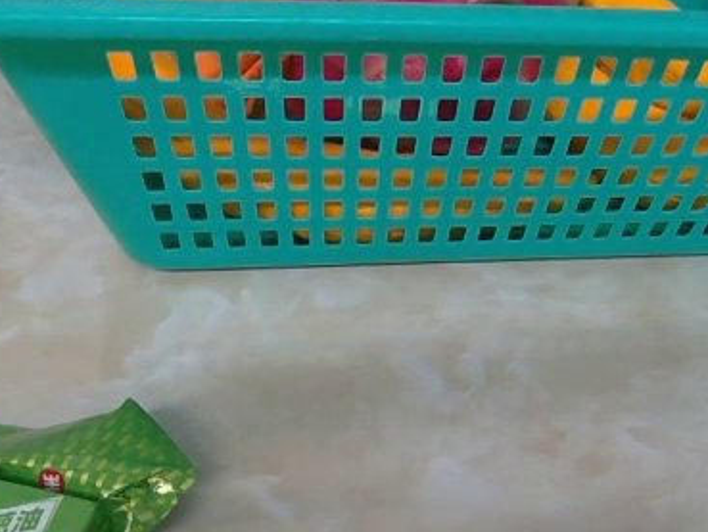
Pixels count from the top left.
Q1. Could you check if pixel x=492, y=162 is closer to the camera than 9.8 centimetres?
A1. No.

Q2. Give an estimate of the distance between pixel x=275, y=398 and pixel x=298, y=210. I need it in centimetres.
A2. About 6.2 centimetres apart.

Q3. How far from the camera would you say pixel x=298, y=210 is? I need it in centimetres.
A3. I'd estimate 25.0 centimetres.

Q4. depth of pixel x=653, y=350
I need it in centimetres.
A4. 24.5 centimetres.

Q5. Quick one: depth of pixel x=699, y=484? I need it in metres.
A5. Maybe 0.203 metres.

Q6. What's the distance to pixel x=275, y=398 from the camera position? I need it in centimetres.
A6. 22.8 centimetres, roughly.

